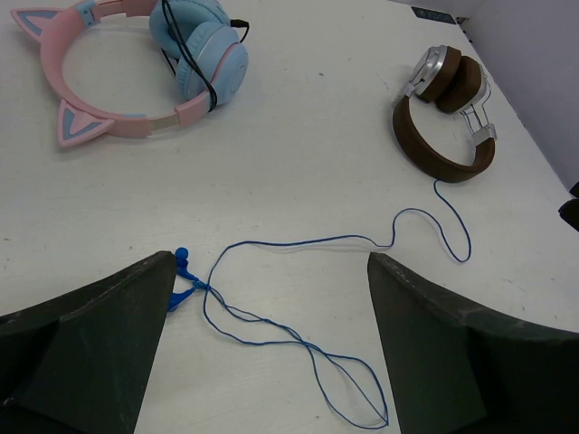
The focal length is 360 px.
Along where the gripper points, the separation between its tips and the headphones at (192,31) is 31.5 centimeters.
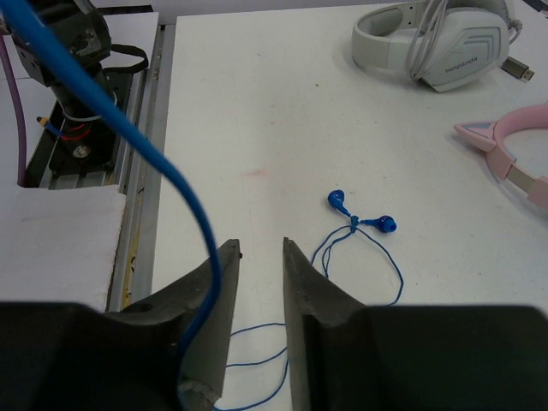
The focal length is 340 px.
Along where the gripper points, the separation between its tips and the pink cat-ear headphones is 22.3 centimeters.
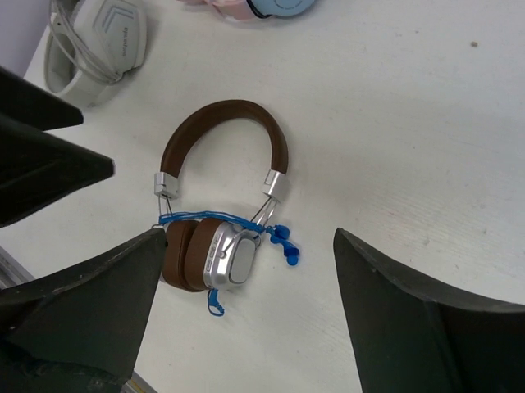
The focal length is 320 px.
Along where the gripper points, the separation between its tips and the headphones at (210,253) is 7.0 centimeters.
